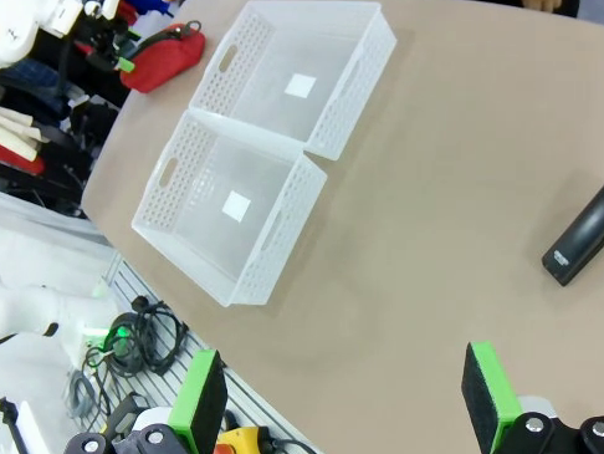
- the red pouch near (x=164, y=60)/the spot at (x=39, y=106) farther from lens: spot at (x=39, y=106)
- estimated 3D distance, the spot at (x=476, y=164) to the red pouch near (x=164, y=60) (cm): 69
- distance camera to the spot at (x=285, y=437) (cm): 68
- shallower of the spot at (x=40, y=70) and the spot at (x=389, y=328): spot at (x=389, y=328)
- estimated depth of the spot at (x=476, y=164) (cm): 47
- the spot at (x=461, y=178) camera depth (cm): 48
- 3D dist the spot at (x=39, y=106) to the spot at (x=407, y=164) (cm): 186
